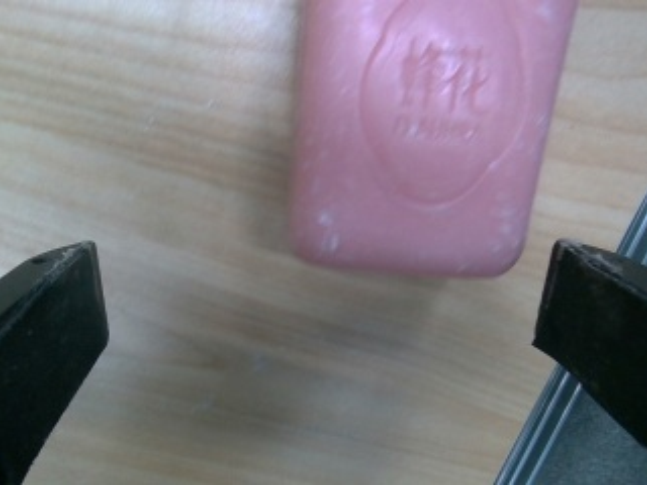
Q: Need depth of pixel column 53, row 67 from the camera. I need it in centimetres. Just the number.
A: 10.1
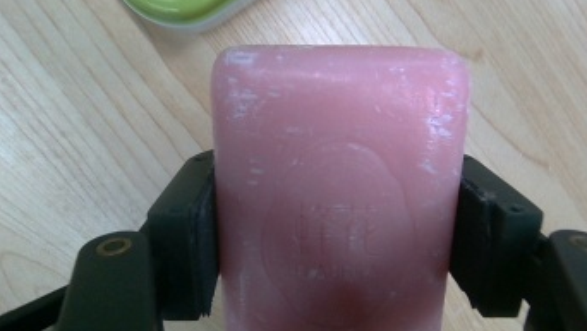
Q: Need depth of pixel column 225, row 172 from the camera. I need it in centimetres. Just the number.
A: 7.6
